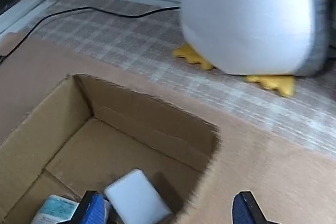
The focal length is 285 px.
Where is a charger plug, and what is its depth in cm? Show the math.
Location: (138, 199)
Edges: (117, 215), (155, 189)
Apparent size = √((155 - 117)² + (215 - 189)²) = 46 px
Actual size ≈ 3.6 cm
Depth = focal length · actual size / apparent size = 285 · 3.6 / 46 = 22.3 cm
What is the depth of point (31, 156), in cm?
25.4
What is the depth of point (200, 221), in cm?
22.5
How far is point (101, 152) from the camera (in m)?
0.27
